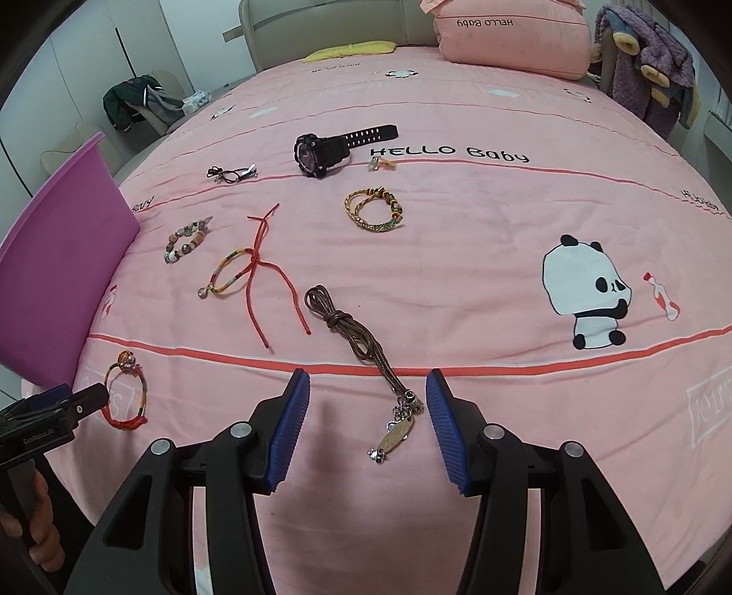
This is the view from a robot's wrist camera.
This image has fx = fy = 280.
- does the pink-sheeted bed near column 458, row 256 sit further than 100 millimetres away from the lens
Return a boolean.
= true
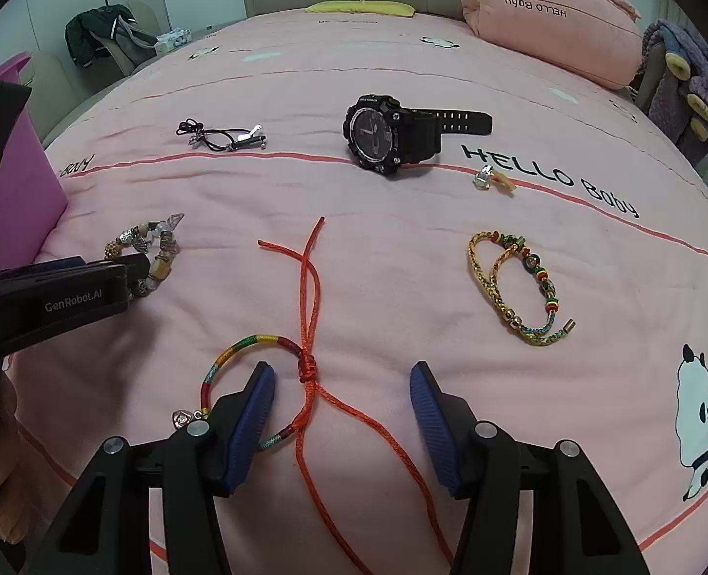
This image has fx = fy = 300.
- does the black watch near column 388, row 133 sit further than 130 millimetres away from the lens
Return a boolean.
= true
